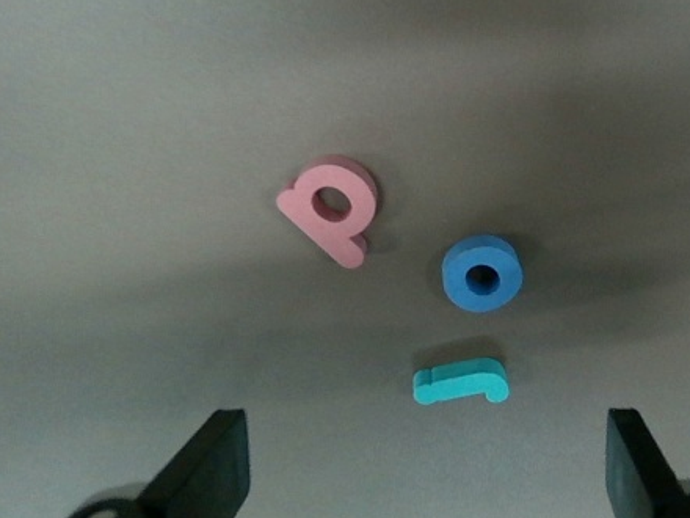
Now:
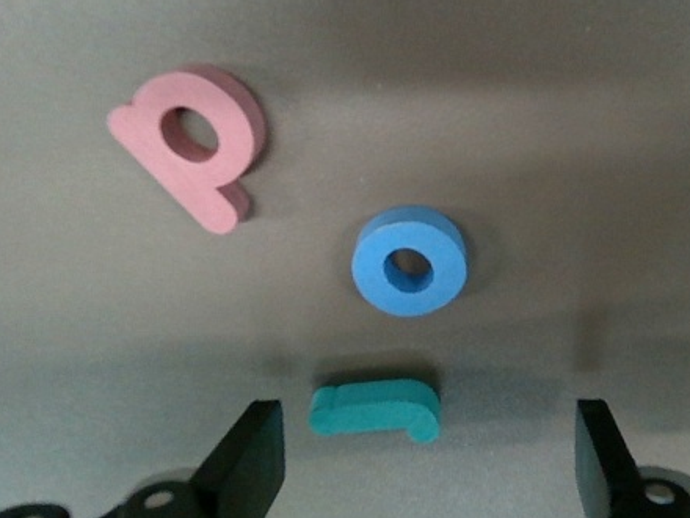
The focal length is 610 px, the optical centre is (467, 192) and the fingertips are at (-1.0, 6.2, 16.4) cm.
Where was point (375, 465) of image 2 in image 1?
[461, 422]
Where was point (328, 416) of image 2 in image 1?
[428, 390]
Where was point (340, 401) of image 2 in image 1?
[435, 378]
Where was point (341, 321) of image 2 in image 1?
[436, 318]
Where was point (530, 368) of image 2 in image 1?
[571, 339]
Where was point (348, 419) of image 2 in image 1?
[442, 390]
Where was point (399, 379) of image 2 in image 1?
[476, 358]
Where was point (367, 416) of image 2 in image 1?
[456, 387]
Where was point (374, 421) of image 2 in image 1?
[461, 390]
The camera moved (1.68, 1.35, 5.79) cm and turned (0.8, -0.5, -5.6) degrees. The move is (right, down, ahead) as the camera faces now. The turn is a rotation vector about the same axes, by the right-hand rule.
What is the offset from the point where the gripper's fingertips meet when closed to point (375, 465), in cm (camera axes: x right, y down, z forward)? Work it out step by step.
Same point in image 1: (461, 422)
Lens distortion: small
Without the rotation = (461, 422) rotated by (-0.8, 0.5, 5.6) degrees = (443, 430)
Parallax in x = 443 - 375 = 68 px
Pixels from centre = 443 - 467 = -24 px
Depth = (focal length × move right - pixels from centre × move ahead) / parallax = (610 × 1.68 - (-24) × 5.79) / 68 = (1024.8 - (-138.96)) / 68 = 1163.76 / 68 = 17.1 cm
Right of the camera = (x - centre x) × depth / focal length = (375 - 467) × 17.1 / 610 = -2.6 cm
Down from the camera = (y - centre y) × depth / focal length = (465 - 192) × 17.1 / 610 = 7.7 cm
From the fingertips = (right, down, depth) - fingertips = (-2.6, 7.7, 17.1) - (-1.0, 6.2, 16.4) = (-1.6, 1.5, 0.7) cm
If I closed now, would that point be between the fingertips? maybe
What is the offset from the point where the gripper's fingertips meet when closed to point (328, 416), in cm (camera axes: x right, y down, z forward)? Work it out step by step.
Same point in image 1: (428, 390)
Lens distortion: small
Without the rotation = (428, 390) rotated by (-0.8, 0.5, 5.6) degrees = (414, 395)
Parallax in x = 414 - 328 = 86 px
Pixels from centre = 414 - 467 = -53 px
Depth = (focal length × move right - pixels from centre × move ahead) / parallax = (610 × 1.68 - (-53) × 5.79) / 86 = (1024.8 - (-306.87)) / 86 = 1331.67 / 86 = 15.5 cm
Right of the camera = (x - centre x) × depth / focal length = (328 - 467) × 15.5 / 610 = -3.5 cm
Down from the camera = (y - centre y) × depth / focal length = (416 - 192) × 15.5 / 610 = 5.7 cm
From the fingertips = (right, down, depth) - fingertips = (-3.5, 5.7, 15.5) - (-1.0, 6.2, 16.4) = (-2.5, -0.5, -0.9) cm
If I closed now, would that point be between the fingertips? maybe
